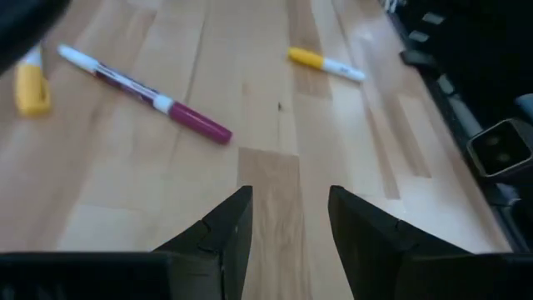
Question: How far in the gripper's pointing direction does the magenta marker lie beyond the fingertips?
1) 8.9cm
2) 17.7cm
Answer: 1

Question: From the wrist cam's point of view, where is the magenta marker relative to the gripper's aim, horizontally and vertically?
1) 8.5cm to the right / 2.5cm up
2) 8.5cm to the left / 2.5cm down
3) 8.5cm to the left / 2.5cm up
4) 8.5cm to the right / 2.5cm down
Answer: 3

